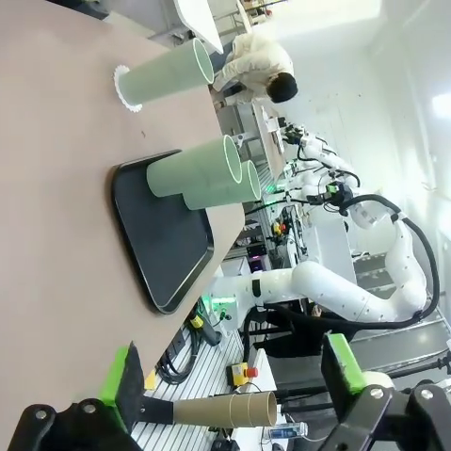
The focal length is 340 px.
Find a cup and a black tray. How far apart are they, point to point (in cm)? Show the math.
Cup: at (207, 167), depth ≈ 55.6 cm
Black tray: at (167, 237), depth ≈ 63.2 cm
Gap across the image ≈ 14.3 cm
Depth gap = 63.2 − 55.6 = 7.6 cm
Total distance = √(gap across the image² + depth gap²) = √(14.3² + 7.6²) = 16.2 cm
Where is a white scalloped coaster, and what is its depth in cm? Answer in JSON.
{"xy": [120, 70], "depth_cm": 57.2}
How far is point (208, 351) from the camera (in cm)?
103.2
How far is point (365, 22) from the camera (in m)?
3.371
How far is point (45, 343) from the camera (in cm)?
31.6
